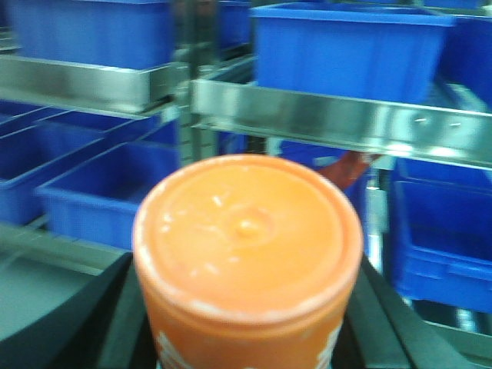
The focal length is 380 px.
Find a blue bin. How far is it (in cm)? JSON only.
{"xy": [363, 50], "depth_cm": 68.7}
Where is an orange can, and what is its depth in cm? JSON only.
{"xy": [248, 241], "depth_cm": 8.2}
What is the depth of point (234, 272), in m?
0.08
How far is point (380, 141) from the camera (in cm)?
72.2
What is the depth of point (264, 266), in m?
0.08
